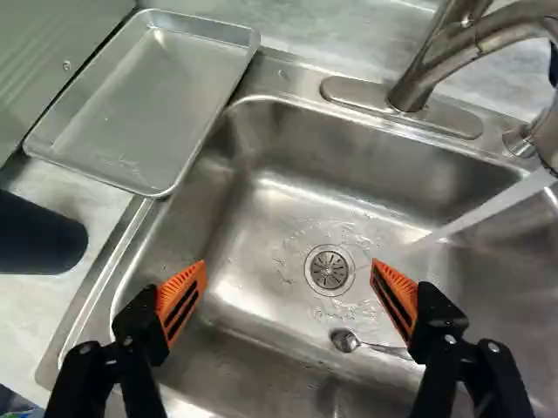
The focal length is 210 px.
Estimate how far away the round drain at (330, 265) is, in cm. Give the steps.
Actual size: about 11.0 cm
Edges: (330, 245), (330, 295)
Size in the image = 295 - 245 = 50 px
Depth = focal length * actual size / size in the image = 210 * 11.0 / 50 = 46.2 cm
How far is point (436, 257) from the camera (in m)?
0.458
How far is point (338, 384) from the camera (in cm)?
38.0
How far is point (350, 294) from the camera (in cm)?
45.4
